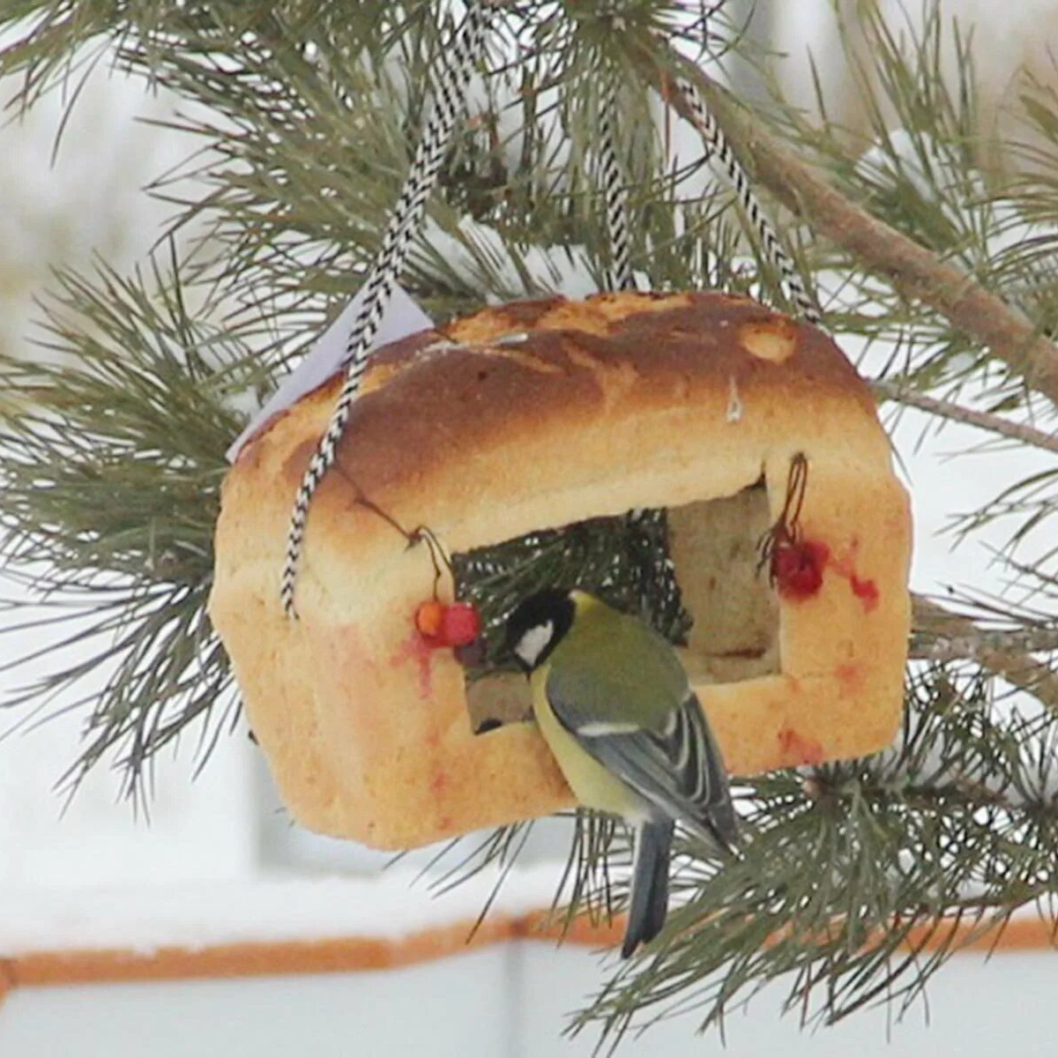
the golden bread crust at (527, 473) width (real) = 23.5 cm
